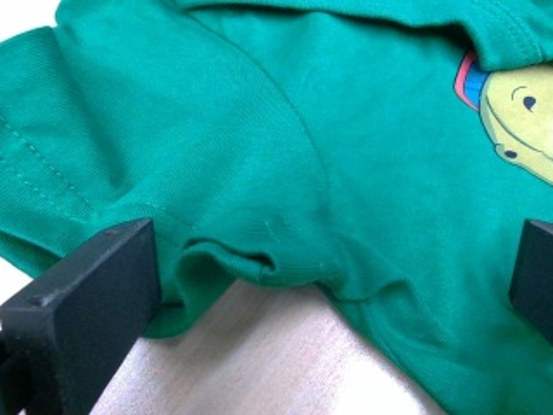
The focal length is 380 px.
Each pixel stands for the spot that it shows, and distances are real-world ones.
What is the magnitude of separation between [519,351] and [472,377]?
0.039 feet

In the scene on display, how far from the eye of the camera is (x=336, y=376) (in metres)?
0.09

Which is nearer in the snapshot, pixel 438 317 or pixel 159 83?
pixel 438 317

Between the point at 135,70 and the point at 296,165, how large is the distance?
6.4 cm

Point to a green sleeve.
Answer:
(64, 147)

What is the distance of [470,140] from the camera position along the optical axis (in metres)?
0.10

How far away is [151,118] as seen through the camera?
111 mm

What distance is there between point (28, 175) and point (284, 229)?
68 mm

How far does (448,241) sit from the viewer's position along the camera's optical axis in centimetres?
8.9

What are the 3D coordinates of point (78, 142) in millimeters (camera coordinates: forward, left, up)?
(106, 54, 18)

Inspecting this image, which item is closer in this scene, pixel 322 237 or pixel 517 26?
pixel 322 237

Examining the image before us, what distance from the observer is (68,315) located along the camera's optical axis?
59mm

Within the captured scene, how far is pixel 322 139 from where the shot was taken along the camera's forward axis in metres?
0.10

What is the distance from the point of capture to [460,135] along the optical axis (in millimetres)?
103

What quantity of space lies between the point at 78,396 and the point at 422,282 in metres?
0.07

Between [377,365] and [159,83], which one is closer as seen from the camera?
[377,365]

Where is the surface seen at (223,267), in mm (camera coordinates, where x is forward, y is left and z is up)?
(82, 11, -13)

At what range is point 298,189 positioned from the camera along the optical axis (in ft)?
0.32
